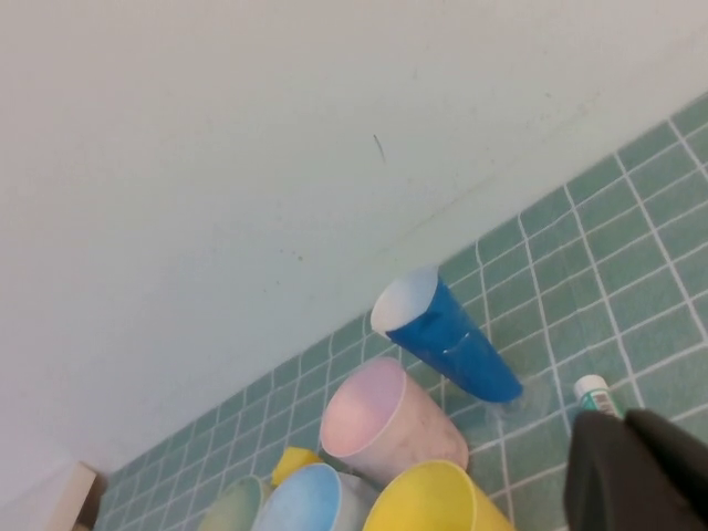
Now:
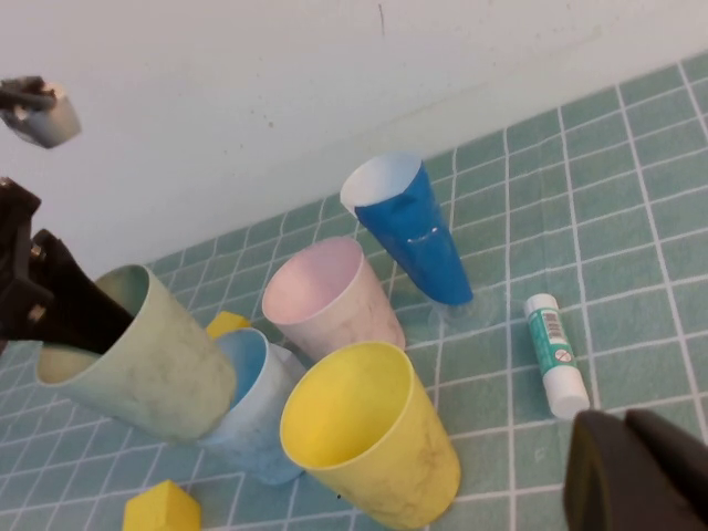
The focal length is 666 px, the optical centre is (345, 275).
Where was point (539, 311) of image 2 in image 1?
[588, 394]
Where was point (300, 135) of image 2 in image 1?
[329, 261]
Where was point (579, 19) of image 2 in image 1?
[560, 104]
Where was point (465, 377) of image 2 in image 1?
[533, 474]
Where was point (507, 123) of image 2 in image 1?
[519, 208]
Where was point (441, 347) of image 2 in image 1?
[504, 446]
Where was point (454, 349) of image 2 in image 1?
[516, 445]
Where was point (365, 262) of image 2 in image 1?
[408, 379]
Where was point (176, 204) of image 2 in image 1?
[229, 347]
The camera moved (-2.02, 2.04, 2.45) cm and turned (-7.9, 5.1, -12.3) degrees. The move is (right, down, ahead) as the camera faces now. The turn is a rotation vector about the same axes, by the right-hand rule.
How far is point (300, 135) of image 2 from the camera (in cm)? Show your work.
In image 1: (329, 261)
Lens distortion: small
Corrected for the turn = (329, 261) rotated by (7.9, -5.1, 12.3) degrees = (283, 159)
Shift in y = 159 - 135 = 24 px
Pixels from centre = 159 - 275 = -116 px
Depth = (focal length * move down - pixels from centre * move ahead) / shift = (666 * 2.04 - (-116) * 2.45) / 24 = (1358.64 - (-284.2)) / 24 = 1642.84 / 24 = 68.5 cm
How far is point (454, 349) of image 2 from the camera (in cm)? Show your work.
In image 1: (516, 445)
Lens distortion: small
Corrected for the turn = (516, 445) rotated by (7.9, -5.1, 12.3) degrees = (422, 373)
Shift in x = 422 - 454 = -32 px
Pixels from centre = 422 - 345 = 77 px
Depth = (focal length * move right - pixels from centre * move ahead) / shift = (666 * (-2.02) - 77 * 2.45) / (-32) = (-1345.32 - 188.65) / (-32) = -1533.97 / (-32) = 47.9 cm
